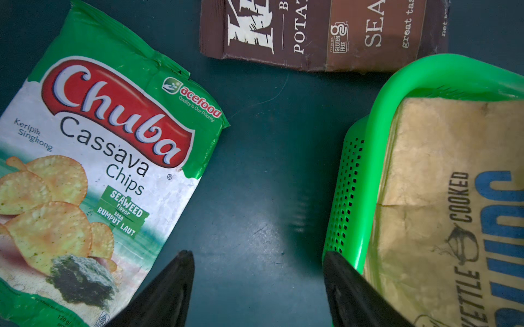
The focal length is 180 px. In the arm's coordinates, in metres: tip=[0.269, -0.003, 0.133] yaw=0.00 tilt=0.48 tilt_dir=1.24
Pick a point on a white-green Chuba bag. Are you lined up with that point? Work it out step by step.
White-green Chuba bag: at (99, 158)
Where the gripper would land: (242, 202)
Error right in the image: about -0.141 m
Error up in the image: about 0.049 m
Image right, in the arm's axes = (cos(yaw), sin(yaw)) = (cos(0.00), sin(0.00)) = (1.000, 0.000)
Image up, in the arm's axes = (-sin(yaw), cos(yaw)) = (0.000, 1.000)
Move = error right * image right + error up * image up = -0.141 * (1.000, 0.000) + 0.049 * (0.000, 1.000) = (-0.141, 0.049) m
Target = tip + move = (0.269, -0.003) + (-0.141, 0.049) = (0.128, 0.046) m
Length of the move = sqrt((-0.141)^2 + 0.049^2) = 0.149 m
Lined up (within 0.02 m)? 0.149 >= 0.02, so no
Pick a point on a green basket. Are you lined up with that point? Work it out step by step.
Green basket: at (348, 181)
Where the gripper would land: (242, 202)
Error right in the image: about 0.098 m
Error up in the image: about 0.028 m
Image right, in the arm's axes = (cos(yaw), sin(yaw)) = (cos(0.00), sin(0.00)) = (1.000, 0.000)
Image up, in the arm's axes = (-sin(yaw), cos(yaw)) = (0.000, 1.000)
Move = error right * image right + error up * image up = 0.098 * (1.000, 0.000) + 0.028 * (0.000, 1.000) = (0.098, 0.028) m
Target = tip + move = (0.269, -0.003) + (0.098, 0.028) = (0.367, 0.025) m
Length of the move = sqrt(0.098^2 + 0.028^2) = 0.102 m
Lined up (within 0.02 m)? 0.102 >= 0.02, so no
